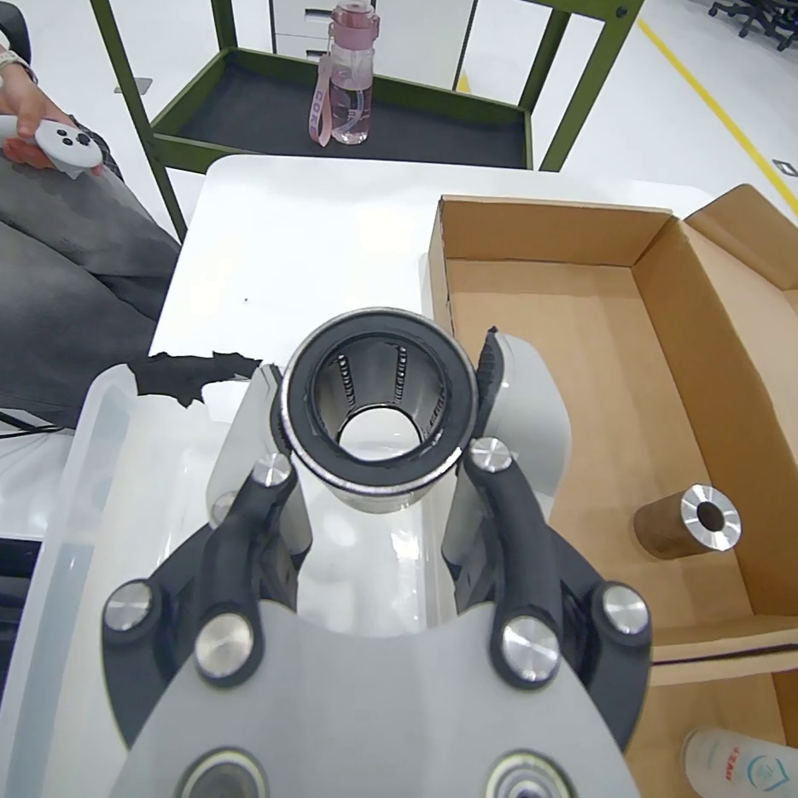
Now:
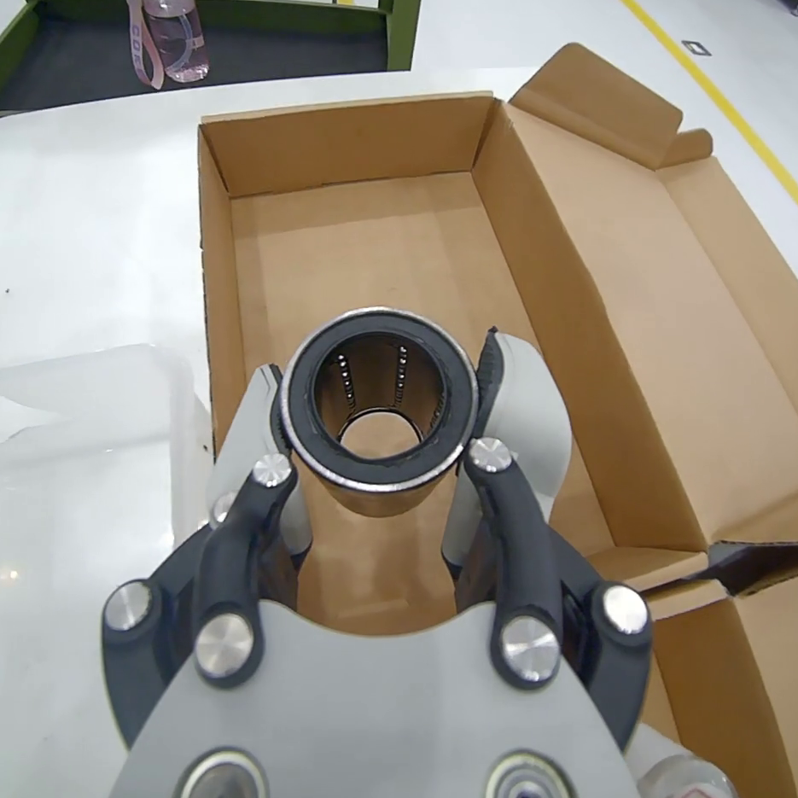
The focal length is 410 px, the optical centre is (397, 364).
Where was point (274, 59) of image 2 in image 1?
[423, 135]
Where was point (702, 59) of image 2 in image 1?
[792, 179]
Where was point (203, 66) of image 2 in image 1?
[363, 133]
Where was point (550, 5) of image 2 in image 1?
[648, 112]
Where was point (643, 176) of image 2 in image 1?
[775, 294]
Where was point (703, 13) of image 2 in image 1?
[794, 135]
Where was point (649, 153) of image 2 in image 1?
[782, 276]
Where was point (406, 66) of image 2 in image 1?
[559, 166]
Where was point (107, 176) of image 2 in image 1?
[330, 221]
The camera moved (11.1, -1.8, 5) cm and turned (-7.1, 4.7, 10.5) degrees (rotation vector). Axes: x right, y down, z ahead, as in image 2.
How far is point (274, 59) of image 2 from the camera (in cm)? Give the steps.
Match in image 1: (423, 135)
Lens distortion: too large to triangulate
Depth by eye: about 69.0 cm
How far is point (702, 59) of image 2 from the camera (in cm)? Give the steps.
Match in image 1: (792, 179)
Lens distortion: too large to triangulate
Depth by eye: about 162.8 cm
